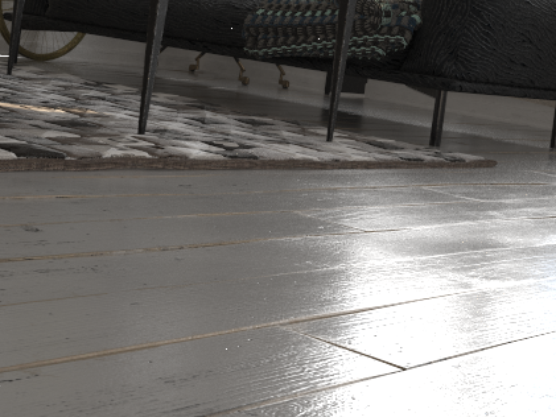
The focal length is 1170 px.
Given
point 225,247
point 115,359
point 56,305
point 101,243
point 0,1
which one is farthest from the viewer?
point 0,1

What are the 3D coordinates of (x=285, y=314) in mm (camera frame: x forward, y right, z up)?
(1250, 8, -109)

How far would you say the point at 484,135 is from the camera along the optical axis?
4419 millimetres

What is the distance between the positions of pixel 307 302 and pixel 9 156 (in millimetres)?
859

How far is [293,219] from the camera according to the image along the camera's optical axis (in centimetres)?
188

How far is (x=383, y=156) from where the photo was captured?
9.46 ft

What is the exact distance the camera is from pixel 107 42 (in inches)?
237

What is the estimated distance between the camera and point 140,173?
2164 mm

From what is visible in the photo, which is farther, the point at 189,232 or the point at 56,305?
the point at 189,232

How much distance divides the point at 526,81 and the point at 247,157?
67.6 inches

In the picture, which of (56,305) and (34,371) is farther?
(56,305)

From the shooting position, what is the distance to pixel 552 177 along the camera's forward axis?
3169 millimetres

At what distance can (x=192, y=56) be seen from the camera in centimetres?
652

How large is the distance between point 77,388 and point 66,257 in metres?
0.48

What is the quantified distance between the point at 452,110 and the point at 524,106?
391 millimetres

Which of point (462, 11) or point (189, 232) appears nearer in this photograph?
point (189, 232)

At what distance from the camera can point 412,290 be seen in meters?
1.46

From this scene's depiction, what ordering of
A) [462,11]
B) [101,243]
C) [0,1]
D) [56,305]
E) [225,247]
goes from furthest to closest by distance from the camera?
[0,1]
[462,11]
[225,247]
[101,243]
[56,305]

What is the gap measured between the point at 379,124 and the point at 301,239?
2609 mm

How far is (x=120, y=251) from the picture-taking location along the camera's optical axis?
1468 millimetres

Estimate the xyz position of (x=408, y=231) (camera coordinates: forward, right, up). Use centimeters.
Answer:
(193, 21, -4)

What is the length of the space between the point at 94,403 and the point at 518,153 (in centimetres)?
307

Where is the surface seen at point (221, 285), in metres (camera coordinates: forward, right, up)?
(1.35, -0.06, -0.09)
